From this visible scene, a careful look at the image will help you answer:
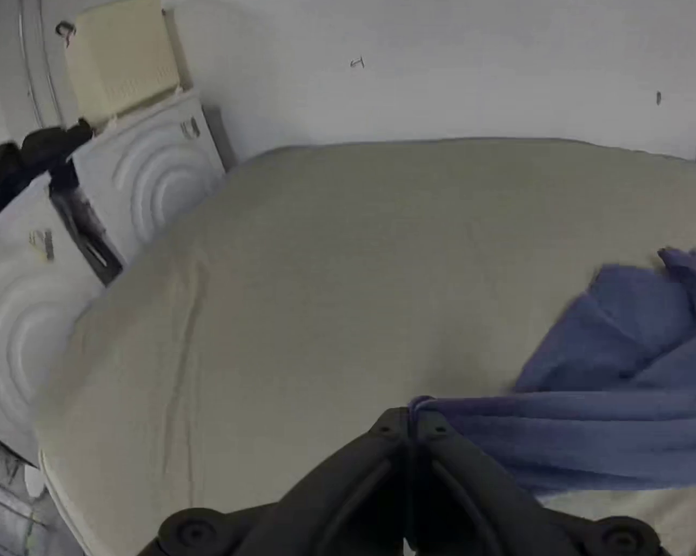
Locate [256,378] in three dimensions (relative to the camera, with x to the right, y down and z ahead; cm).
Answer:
(-10.7, 11.2, 33.0)

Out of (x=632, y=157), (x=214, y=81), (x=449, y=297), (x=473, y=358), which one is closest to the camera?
(x=473, y=358)

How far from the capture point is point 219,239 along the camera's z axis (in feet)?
2.004

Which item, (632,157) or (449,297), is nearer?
(449,297)

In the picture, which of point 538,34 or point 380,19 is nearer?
point 538,34

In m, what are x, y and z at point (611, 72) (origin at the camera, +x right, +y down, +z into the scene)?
(0.723, -0.628, 0.521)

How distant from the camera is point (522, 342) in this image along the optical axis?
270 millimetres

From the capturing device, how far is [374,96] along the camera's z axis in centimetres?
88.8

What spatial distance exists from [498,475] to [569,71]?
1.022 m

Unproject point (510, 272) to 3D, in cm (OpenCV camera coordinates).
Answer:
(20.1, -0.8, 34.6)

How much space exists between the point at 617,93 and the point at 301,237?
38.77 inches

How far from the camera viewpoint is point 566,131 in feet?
2.322

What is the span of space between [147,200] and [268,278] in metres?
0.682

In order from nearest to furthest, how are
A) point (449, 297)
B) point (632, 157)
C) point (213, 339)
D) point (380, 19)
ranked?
point (449, 297) → point (213, 339) → point (632, 157) → point (380, 19)

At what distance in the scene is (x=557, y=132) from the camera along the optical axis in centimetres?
72.1

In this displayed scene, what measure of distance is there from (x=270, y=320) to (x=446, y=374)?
0.231 metres

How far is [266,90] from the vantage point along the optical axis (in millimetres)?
994

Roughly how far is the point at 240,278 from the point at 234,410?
233 millimetres

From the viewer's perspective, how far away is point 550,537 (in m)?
0.036

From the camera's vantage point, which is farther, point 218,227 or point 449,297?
point 218,227

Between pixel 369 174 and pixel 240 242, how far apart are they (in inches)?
12.90

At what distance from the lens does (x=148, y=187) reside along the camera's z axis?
832 mm

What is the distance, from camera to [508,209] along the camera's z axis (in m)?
0.455
